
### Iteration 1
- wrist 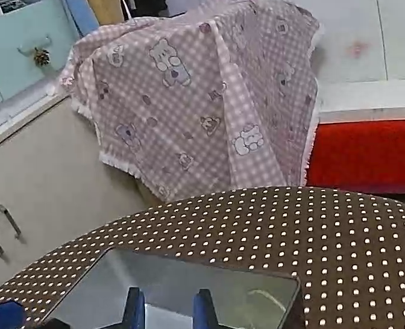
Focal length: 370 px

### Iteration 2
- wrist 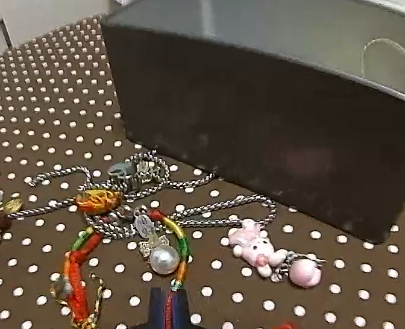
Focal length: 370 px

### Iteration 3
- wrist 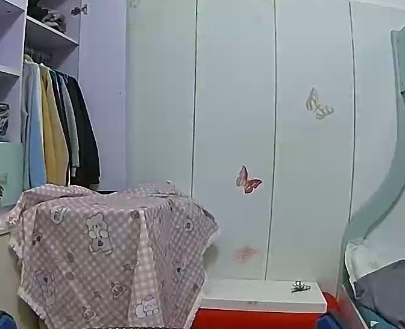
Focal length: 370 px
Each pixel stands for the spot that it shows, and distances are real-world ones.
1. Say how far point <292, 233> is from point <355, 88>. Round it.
About 76 cm, straight-line.
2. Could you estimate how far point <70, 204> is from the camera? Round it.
Approximately 121 cm.
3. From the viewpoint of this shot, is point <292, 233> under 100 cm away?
no
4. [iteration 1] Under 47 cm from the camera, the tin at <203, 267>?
yes
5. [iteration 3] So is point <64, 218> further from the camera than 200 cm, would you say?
no
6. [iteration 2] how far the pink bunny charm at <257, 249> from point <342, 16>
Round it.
Approximately 13 cm.
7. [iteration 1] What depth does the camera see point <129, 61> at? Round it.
About 96 cm from the camera.
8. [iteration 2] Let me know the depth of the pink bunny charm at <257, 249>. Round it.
Approximately 13 cm.
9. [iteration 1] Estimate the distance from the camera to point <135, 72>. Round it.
It's 97 cm away.
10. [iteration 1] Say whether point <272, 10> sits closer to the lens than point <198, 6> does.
yes
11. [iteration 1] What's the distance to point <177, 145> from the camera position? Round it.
I'd say 102 cm.
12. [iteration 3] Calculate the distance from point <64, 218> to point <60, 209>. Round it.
Best guess: 3 cm.
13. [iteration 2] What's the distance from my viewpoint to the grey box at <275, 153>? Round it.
The grey box at <275, 153> sits about 14 cm away.
